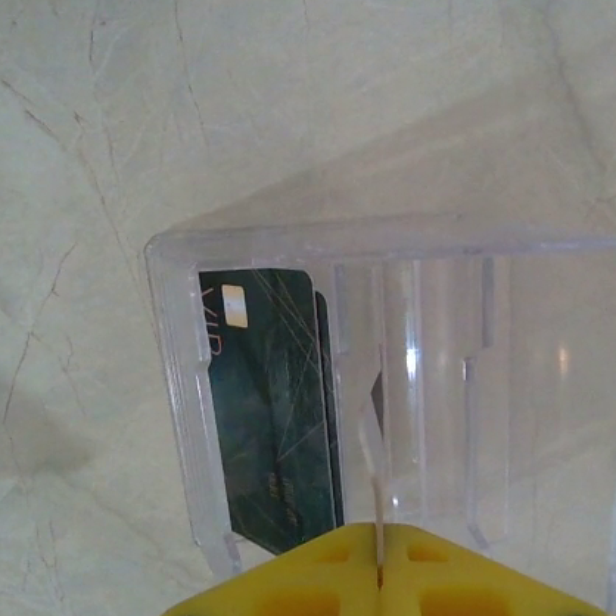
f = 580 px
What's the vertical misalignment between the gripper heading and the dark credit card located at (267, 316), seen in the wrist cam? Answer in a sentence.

In the end effector frame, the vertical misalignment between the approach axis and the dark credit card located at (267, 316) is 0.6 inches up.

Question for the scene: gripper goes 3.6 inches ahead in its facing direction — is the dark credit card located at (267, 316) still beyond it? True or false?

false

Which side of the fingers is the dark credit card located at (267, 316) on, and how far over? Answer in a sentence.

Relative to the jaws, the side-to-side position of the dark credit card located at (267, 316) is 1.1 inches left.

